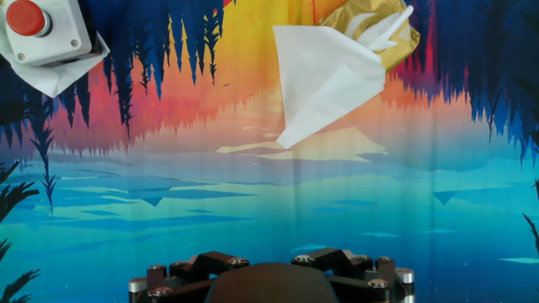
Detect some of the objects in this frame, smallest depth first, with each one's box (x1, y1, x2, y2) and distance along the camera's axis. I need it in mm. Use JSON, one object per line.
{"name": "red emergency stop button", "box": [7, 0, 47, 36], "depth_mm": 368}
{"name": "white tissue", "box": [274, 6, 413, 148], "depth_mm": 444}
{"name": "white tissue", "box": [0, 13, 109, 98], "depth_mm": 468}

